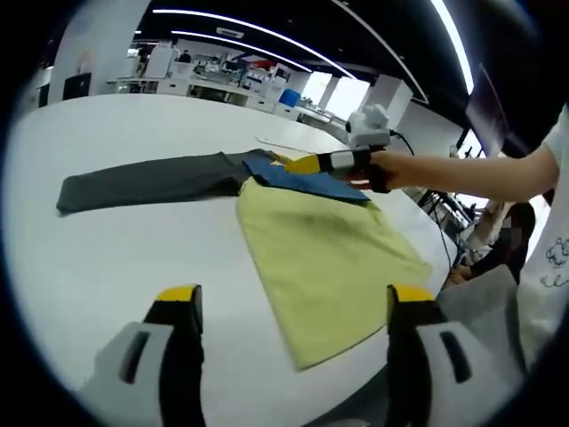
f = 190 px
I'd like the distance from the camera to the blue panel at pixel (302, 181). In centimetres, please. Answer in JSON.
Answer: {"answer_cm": 40.0}
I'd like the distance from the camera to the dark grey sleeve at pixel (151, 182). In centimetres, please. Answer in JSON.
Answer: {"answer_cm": 21.4}
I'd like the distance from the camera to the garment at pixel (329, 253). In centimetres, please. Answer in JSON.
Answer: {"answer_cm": 25.3}
